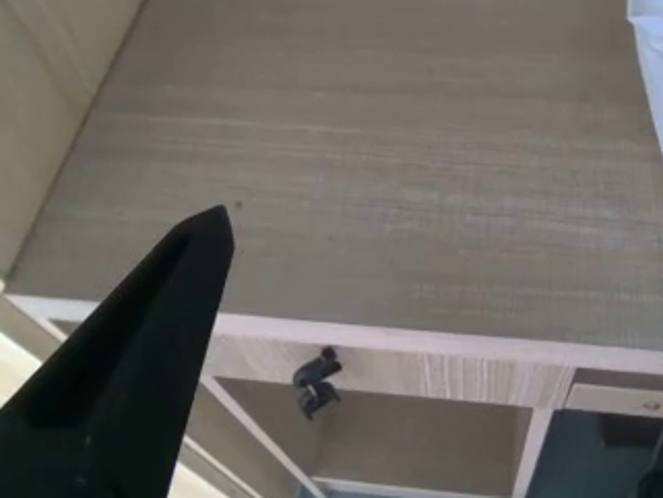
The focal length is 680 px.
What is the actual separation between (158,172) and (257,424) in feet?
1.161

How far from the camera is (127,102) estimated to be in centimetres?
47.1

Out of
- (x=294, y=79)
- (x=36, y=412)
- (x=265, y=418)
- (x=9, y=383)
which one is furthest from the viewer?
(x=265, y=418)

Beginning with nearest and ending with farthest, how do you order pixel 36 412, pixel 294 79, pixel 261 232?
1. pixel 36 412
2. pixel 261 232
3. pixel 294 79

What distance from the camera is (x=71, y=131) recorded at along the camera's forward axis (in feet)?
1.505

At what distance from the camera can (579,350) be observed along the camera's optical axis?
1.099 ft

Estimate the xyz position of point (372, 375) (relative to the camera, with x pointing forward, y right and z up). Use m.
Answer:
(0.449, 0.030, -0.085)

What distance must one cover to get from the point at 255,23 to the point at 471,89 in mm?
169

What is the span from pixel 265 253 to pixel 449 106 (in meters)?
0.152

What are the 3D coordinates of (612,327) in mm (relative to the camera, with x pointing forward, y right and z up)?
(332, 146, -41)

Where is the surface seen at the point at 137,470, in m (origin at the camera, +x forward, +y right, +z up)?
(0.093, -0.025, -0.029)

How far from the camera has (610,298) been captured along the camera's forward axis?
340 millimetres

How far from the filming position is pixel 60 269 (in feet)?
1.341

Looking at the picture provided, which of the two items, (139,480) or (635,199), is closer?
(139,480)

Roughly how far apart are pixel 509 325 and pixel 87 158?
28.5 centimetres

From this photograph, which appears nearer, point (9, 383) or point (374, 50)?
point (374, 50)

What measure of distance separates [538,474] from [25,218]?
82.8 centimetres

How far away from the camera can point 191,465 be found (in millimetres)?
692

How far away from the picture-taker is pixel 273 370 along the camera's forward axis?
0.468m

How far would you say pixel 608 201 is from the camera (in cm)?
37.2

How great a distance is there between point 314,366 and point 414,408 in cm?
57.1

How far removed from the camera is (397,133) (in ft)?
1.388

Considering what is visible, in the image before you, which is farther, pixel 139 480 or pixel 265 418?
pixel 265 418
